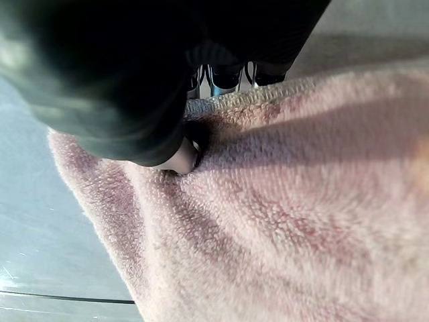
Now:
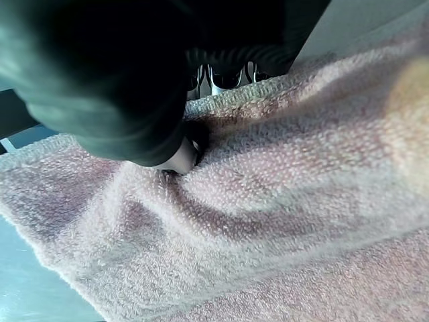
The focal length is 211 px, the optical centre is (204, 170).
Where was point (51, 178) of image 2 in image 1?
hidden
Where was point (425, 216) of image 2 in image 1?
out of view
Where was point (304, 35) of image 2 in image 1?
on the gripper
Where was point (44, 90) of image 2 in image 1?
on the gripper
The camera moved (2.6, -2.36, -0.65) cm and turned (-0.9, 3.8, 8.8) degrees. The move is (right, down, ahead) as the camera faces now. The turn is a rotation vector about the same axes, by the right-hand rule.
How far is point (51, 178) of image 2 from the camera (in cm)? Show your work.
In image 1: hidden, so can't triangulate
Depth ≈ 9.9 cm
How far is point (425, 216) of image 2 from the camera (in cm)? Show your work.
In image 1: out of view, so can't triangulate
Depth ≈ 11.1 cm
